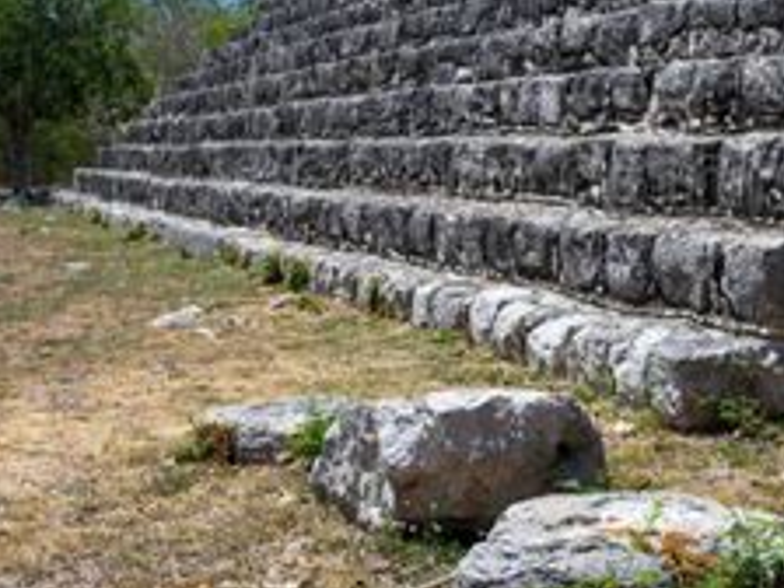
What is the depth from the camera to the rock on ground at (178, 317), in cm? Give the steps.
Opposite edges: (150, 324), (206, 314)
True span across the line of sight ≈ 34.9 cm
Span in pixels = √((206 - 150)² + (324 - 314)²) = 57 px
Focal length ≈ 1510 px
Distance from the camera = focal length · true span / span in pixels = 1510 · 34.9 / 57 = 924.5 cm
